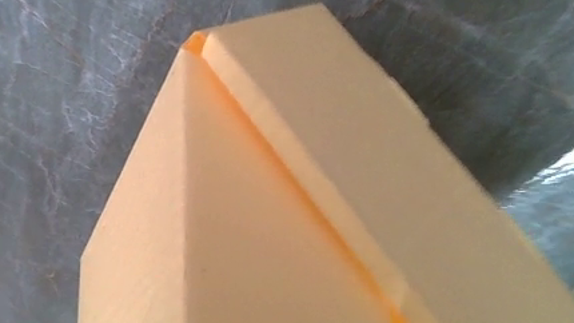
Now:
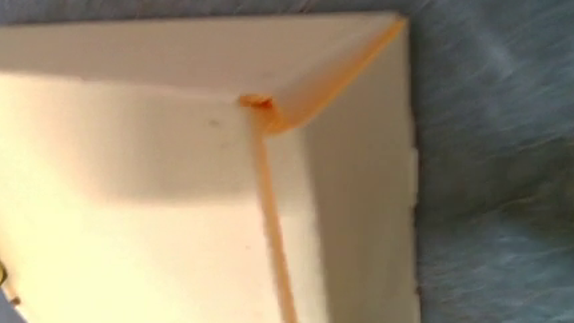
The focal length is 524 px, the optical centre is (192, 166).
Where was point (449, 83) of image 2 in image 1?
[445, 57]
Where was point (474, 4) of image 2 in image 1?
[439, 4]
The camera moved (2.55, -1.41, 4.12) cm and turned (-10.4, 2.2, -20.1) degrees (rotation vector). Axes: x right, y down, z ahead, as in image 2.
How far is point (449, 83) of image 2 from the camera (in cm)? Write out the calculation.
Same point in image 1: (445, 57)
Lens distortion: small
Without the rotation = (445, 57) rotated by (10.4, -2.2, 20.1) degrees = (469, 53)
Shift in y = 53 - 83 = -30 px
Pixels from centre = 53 - 166 = -113 px
Depth = (focal length * move down - pixels from centre * move ahead) / shift = (524 * (-1.41) - (-113) * 4.12) / (-30) = (-738.84 - (-465.56)) / (-30) = -273.28 / (-30) = 9.1 cm
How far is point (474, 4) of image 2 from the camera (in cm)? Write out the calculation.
Same point in image 1: (439, 4)
Lens distortion: small
Without the rotation = (439, 4) rotated by (10.4, -2.2, 20.1) degrees = (488, -2)
Shift in x = 488 - 474 = 14 px
Pixels from centre = 488 - 192 = 296 px
Depth = (focal length * move right - pixels from centre * move ahead) / shift = (524 * 2.55 - 296 * 4.12) / 14 = (1336.2 - 1219.52) / 14 = 116.68 / 14 = 8.3 cm
